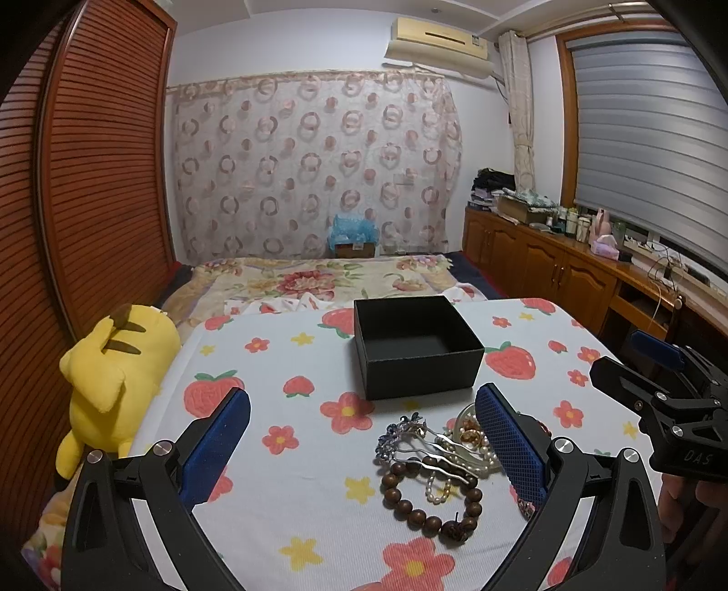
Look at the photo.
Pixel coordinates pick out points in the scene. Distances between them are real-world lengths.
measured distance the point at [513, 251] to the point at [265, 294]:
1.57 m.
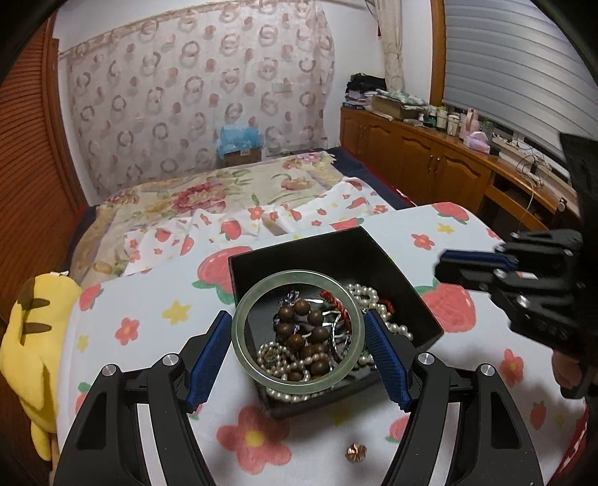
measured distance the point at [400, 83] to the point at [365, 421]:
2.23 m.
